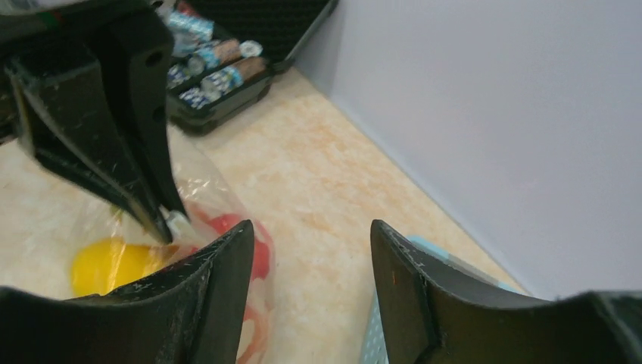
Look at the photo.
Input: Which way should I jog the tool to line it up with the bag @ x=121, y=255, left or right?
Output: left
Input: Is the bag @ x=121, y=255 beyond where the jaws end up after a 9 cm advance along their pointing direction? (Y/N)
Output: N
